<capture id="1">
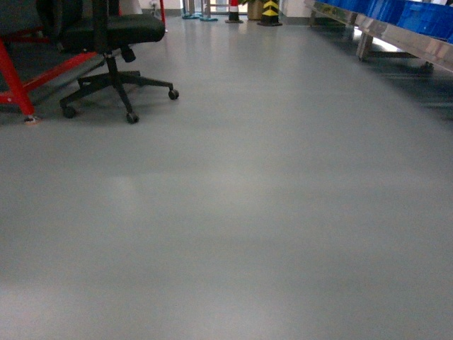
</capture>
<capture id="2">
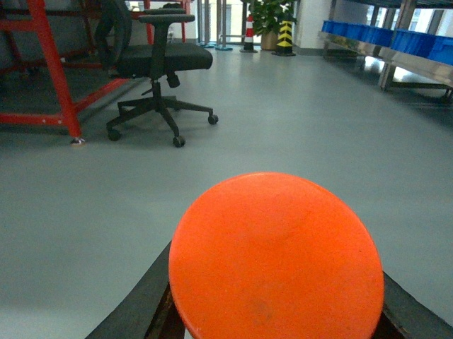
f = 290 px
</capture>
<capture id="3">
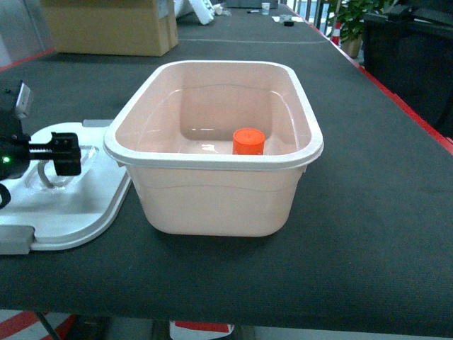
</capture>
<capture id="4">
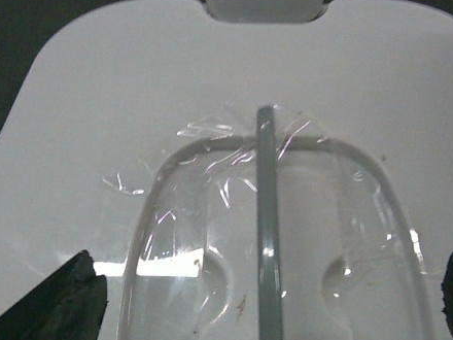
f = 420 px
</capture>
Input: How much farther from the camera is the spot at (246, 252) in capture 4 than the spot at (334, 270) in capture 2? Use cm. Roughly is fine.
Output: 8 cm
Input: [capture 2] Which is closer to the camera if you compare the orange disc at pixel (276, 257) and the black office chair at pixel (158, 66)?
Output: the orange disc
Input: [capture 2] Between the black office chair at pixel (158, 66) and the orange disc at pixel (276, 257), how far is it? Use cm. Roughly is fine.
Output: roughly 140 cm
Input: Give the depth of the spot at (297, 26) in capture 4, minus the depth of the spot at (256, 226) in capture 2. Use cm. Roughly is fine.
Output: 13 cm
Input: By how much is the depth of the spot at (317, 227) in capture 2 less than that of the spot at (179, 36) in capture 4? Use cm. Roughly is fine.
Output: 13 cm
